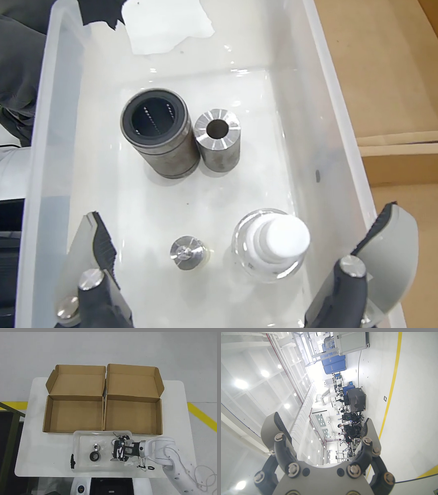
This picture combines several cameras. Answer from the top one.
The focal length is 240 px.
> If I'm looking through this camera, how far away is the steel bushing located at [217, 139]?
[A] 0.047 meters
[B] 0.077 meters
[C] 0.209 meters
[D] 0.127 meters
[C]
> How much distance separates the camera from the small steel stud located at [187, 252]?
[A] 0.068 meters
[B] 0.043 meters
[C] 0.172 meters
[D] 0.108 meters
[C]
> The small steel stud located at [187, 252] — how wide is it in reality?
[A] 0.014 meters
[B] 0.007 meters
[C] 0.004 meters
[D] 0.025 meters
[D]
